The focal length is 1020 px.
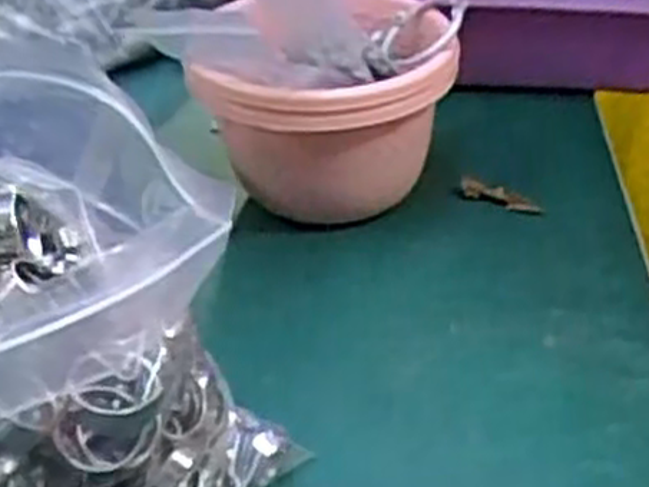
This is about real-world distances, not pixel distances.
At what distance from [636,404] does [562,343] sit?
0.05 meters

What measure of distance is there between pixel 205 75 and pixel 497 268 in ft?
0.60

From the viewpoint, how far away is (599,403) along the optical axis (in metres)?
0.46

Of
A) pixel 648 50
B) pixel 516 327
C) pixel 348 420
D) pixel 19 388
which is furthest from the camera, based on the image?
pixel 648 50

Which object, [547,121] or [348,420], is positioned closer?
[348,420]

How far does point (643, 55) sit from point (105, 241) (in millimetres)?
419

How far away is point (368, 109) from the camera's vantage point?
0.52 metres

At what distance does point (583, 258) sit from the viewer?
555 mm

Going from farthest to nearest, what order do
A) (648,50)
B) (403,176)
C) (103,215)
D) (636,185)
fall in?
(636,185) > (648,50) > (403,176) > (103,215)

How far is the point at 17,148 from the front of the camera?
0.38 metres

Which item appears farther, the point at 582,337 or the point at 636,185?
the point at 636,185

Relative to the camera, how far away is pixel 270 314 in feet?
1.70

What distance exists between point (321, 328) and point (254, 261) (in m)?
0.07

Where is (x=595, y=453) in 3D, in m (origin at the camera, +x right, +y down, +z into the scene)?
(0.118, 0.092, 0.437)

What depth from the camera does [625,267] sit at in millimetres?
544

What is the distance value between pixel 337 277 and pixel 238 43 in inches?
5.36

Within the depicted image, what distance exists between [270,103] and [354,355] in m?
0.13

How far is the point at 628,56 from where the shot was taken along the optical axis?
2.132 feet

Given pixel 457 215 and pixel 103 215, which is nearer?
pixel 103 215

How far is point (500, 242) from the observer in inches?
22.49

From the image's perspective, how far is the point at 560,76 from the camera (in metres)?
0.68

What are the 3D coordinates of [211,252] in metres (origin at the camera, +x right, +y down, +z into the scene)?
(-0.034, 0.003, 0.318)

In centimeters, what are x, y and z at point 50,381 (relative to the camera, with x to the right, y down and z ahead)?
(-7.9, 4.1, 30.8)
